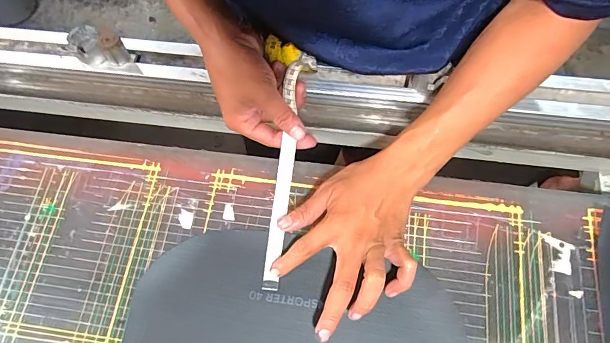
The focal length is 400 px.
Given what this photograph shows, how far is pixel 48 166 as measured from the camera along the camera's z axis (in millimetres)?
457

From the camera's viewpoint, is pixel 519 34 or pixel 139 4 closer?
pixel 519 34

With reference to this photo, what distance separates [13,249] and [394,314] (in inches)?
15.95

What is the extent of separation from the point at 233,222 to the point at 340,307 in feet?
0.48

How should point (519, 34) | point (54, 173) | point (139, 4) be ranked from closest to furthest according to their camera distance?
point (519, 34) → point (54, 173) → point (139, 4)

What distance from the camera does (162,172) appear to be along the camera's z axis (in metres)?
0.45

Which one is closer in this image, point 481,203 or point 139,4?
point 481,203

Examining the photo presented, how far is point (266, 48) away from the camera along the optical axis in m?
0.41

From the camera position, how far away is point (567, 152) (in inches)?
17.12

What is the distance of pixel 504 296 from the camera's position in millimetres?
386

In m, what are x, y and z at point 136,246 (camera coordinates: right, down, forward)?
(-0.179, 0.080, 0.422)

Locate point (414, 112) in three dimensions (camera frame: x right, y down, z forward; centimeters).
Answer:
(12.6, -6.7, 45.7)

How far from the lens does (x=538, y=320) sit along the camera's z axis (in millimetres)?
378

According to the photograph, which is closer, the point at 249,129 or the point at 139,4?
the point at 249,129

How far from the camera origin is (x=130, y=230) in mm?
428

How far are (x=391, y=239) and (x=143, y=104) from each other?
33.3 centimetres

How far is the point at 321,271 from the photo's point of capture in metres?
0.40

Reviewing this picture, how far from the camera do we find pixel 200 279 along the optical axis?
397mm

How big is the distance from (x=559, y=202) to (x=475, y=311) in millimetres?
149

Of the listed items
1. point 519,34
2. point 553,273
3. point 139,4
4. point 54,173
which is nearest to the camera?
point 519,34

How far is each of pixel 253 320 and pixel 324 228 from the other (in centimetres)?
11.7

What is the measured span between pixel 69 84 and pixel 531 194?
0.55 metres

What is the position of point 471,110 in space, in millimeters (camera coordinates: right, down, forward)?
(153, -56, 364)
